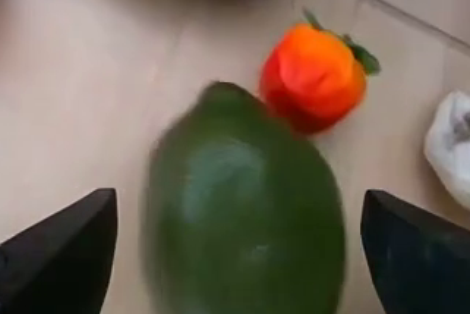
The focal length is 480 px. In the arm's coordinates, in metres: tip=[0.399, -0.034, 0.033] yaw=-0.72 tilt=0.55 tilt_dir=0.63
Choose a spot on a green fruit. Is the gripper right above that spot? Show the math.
Green fruit: at (243, 241)
Spot straight below the gripper: (244, 210)
Offset right in the picture ≈ -0.001 m
Offset up in the picture ≈ -0.006 m
Picture right, in the arm's axes = (cos(yaw), sin(yaw)) = (cos(-0.72), sin(-0.72)) = (0.752, -0.659)
Picture up, in the arm's axes = (-sin(yaw), cos(yaw)) = (0.659, 0.752)
Move = offset right · picture right + offset up · picture up = -0.001 · (0.752, -0.659) + (-0.006) · (0.659, 0.752) = (-0.005, -0.004) m
New position = tip + move = (0.399, -0.034) + (-0.005, -0.004) = (0.394, -0.038) m
Distance to move = √((-0.005)² + (-0.004)²) = 0.006 m
Lined up (within 0.02 m)? 0.006 < 0.02, so yes
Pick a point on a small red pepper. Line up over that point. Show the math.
Small red pepper: at (318, 65)
Spot straight below the gripper: (244, 210)
Offset right in the picture ≈ 0.025 m
Offset up in the picture ≈ 0.040 m
Picture right, in the arm's axes = (cos(yaw), sin(yaw)) = (cos(-0.72), sin(-0.72)) = (0.752, -0.659)
Picture up, in the arm's axes = (-sin(yaw), cos(yaw)) = (0.659, 0.752)
Move = offset right · picture right + offset up · picture up = 0.025 · (0.752, -0.659) + 0.040 · (0.659, 0.752) = (0.045, 0.014) m
New position = tip + move = (0.399, -0.034) + (0.045, 0.014) = (0.444, -0.020) m
Distance to move = √(0.045² + 0.014²) = 0.047 m
Lined up before the move (within 0.02 m)? 0.047 ≥ 0.02, so no
